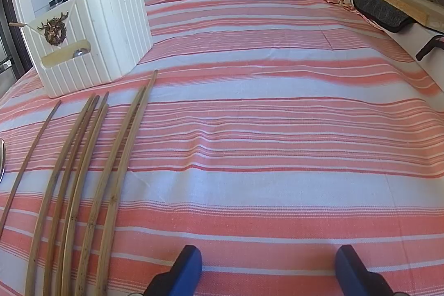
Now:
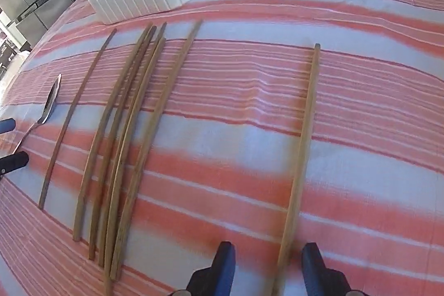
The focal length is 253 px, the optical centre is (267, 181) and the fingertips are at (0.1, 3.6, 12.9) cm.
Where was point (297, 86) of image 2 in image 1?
[237, 130]
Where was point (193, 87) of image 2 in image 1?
[138, 145]
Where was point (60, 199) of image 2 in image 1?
[10, 264]
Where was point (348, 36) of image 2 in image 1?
[277, 84]
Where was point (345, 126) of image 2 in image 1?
[289, 155]
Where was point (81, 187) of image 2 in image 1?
[31, 250]
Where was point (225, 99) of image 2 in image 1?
[170, 151]
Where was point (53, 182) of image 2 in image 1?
[3, 247]
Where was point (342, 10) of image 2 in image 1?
[268, 65]
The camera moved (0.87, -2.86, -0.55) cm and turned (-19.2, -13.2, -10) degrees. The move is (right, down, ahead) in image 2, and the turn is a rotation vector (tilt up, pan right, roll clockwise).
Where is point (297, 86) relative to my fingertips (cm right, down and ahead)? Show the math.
In image 1: (237, 130)
Lens distortion: too large to triangulate
Depth by eye ≈ 16.2 cm
Right of the camera ≈ 2.1 cm
Down from the camera ≈ -6.5 cm
From the fingertips = (right, down, depth) - fingertips = (2.1, -6.5, 16.2) - (0.1, 3.6, 12.9) = (2.0, -10.1, 3.3) cm
Would closing now pinch that exact spot? no
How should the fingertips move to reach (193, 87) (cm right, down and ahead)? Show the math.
In image 1: (138, 145)
Lens distortion: noticeable, but triangulation still works here
Corrected for the turn = (138, 145) rotated by (19.2, 13.2, 10) degrees = (210, 39)
Parallax in y = 39 - 87 = -48 px
Pixels from centre = 39 - 181 = -142 px
Depth = (focal length * move down - pixels from centre * move ahead) / parallax = (253 * (-2.86) - (-142) * (-0.55)) / (-48) = (-723.58 - 78.1) / (-48) = -801.68 / (-48) = 16.7 cm
Right of the camera ≈ -5.3 cm
Down from the camera ≈ -6.7 cm
From the fingertips = (right, down, depth) - fingertips = (-5.3, -6.7, 16.7) - (0.1, 3.6, 12.9) = (-5.4, -10.3, 3.8) cm
Would closing now pinch that exact spot? no
